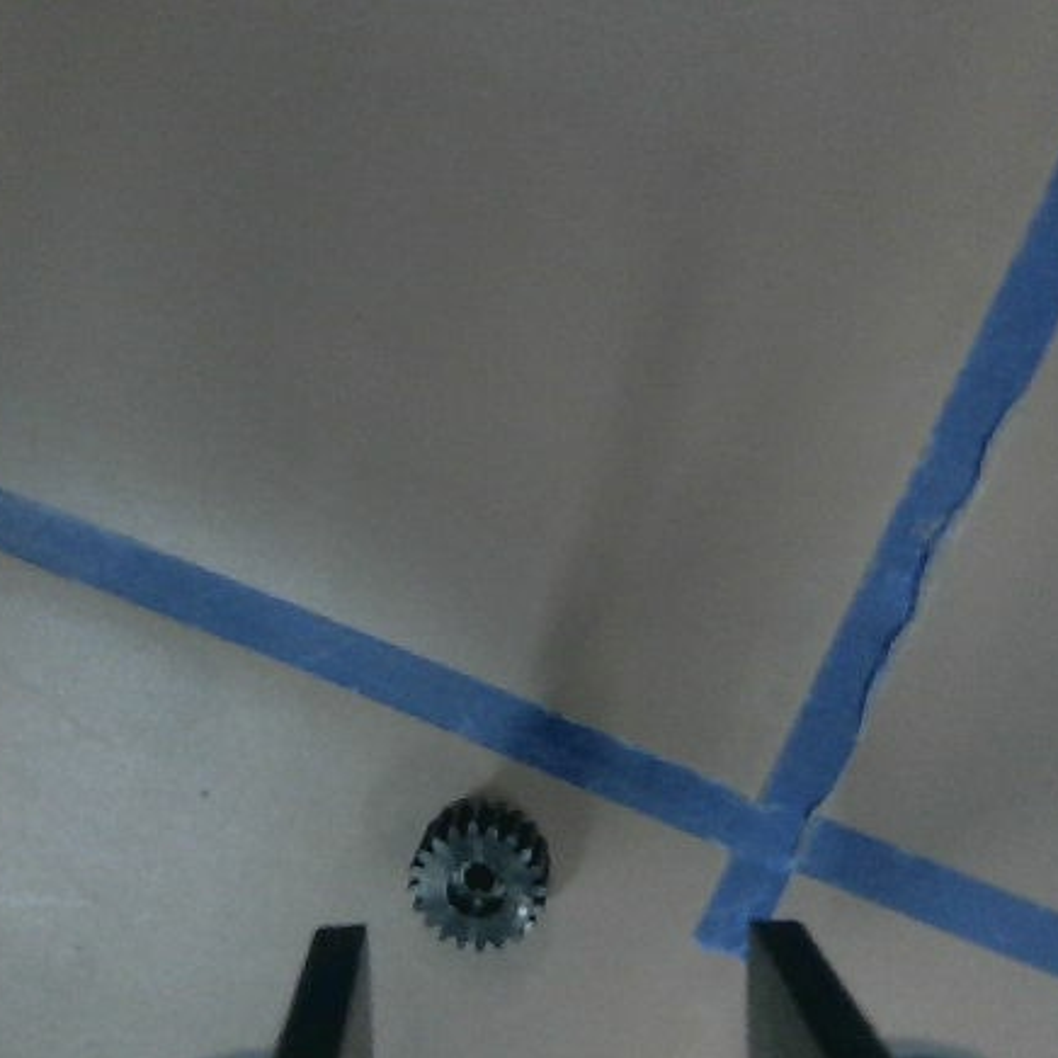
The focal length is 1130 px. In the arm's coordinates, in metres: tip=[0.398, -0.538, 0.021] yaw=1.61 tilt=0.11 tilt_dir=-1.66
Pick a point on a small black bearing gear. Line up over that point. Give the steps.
Small black bearing gear: pixel (474, 877)
Where the gripper would land: (562, 912)
Error right in the image ≈ -0.013 m
Error up in the image ≈ 0.009 m
Image right, in the arm's axes = (cos(yaw), sin(yaw)) = (cos(1.61), sin(1.61)) = (-0.039, 0.999)
Image up, in the arm's axes = (-sin(yaw), cos(yaw)) = (-0.999, -0.039)
Move = error right × image right + error up × image up = -0.013 × (-0.039, 0.999) + 0.009 × (-0.999, -0.039) = (-0.008, -0.013) m
Goal = tip + move = (0.398, -0.538) + (-0.008, -0.013) = (0.390, -0.551) m
Distance to move = √((-0.008)² + (-0.013)²) = 0.015 m
Lined up to begin with (within 0.02 m)? 0.015 < 0.02, so yes
